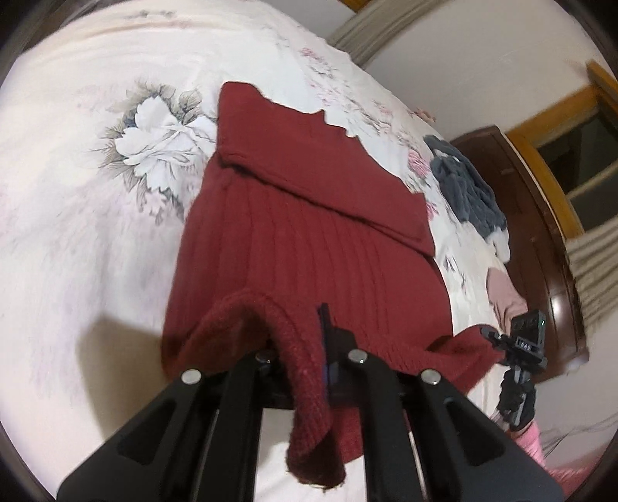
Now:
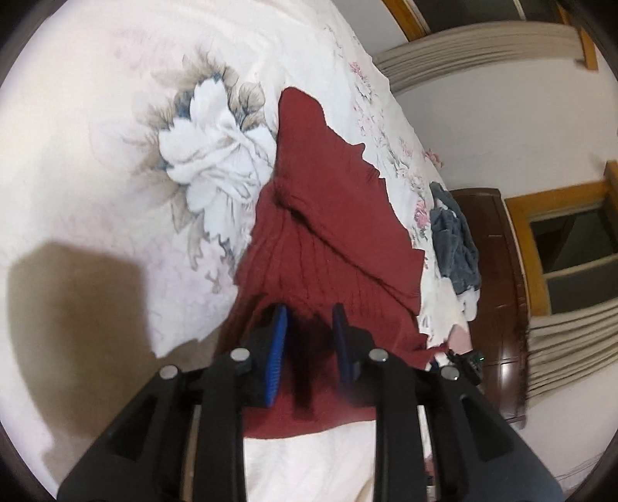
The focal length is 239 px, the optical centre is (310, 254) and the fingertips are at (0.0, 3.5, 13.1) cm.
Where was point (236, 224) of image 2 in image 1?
[178, 179]
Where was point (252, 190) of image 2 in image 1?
[191, 157]
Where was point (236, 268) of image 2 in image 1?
[186, 214]
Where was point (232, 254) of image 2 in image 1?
[176, 200]
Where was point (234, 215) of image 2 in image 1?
[173, 173]
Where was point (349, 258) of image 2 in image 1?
[319, 202]
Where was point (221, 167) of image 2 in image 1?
[165, 150]
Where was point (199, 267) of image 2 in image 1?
[144, 209]
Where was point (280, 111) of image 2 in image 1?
[219, 102]
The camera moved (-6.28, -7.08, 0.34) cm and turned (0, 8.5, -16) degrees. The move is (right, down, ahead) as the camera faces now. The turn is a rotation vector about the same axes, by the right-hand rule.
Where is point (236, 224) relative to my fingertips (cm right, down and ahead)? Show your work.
Match in image 1: (178, 179)
Lens distortion: too large to triangulate
Estimated depth ≈ 14.2 cm
Right of the camera ≈ -4.6 cm
Down from the camera ≈ -1.9 cm
From the fingertips = (right, down, depth) - fingertips = (-4.6, -1.9, 14.2) - (0.0, 3.5, 13.1) = (-4.6, -5.4, 1.1) cm
If I closed now, would that point be between the fingertips? no
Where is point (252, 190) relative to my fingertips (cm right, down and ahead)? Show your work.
Match in image 1: (191, 157)
Lens distortion: too large to triangulate
Estimated depth ≈ 16.6 cm
Right of the camera ≈ -4.3 cm
Down from the camera ≈ -4.7 cm
From the fingertips = (right, down, depth) - fingertips = (-4.3, -4.7, 16.6) - (0.0, 3.5, 13.1) = (-4.3, -8.2, 3.5) cm
If I closed now, would that point be between the fingertips? no
